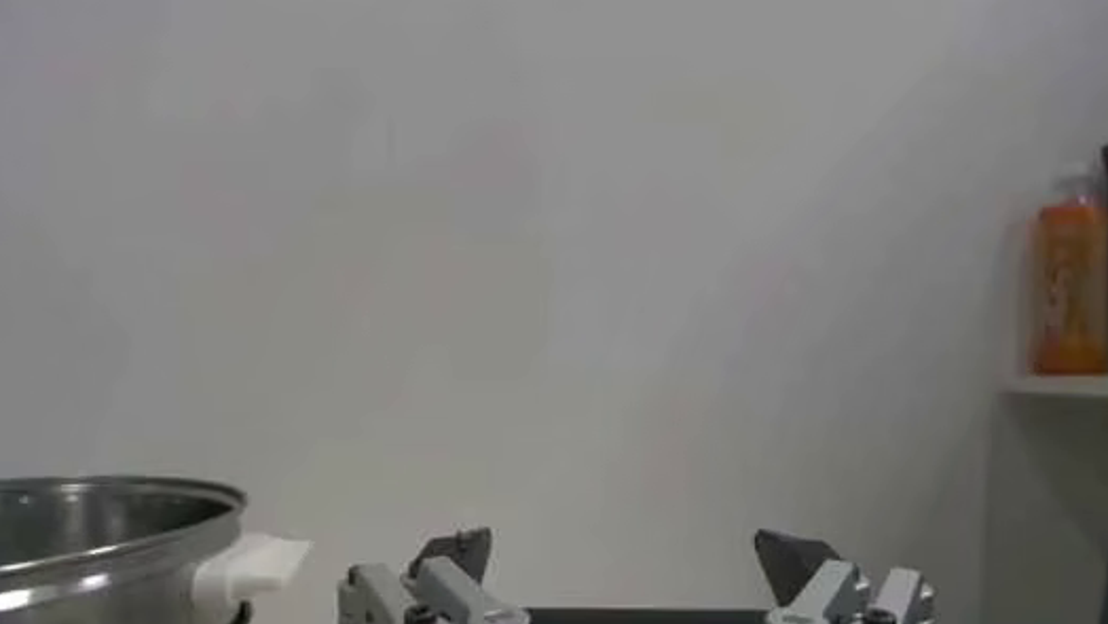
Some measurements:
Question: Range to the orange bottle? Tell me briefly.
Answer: The camera is 76.8 cm from the orange bottle.

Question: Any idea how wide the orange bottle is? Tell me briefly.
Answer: 7.5 cm or so.

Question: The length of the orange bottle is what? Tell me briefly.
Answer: Somewhere around 23.3 cm.

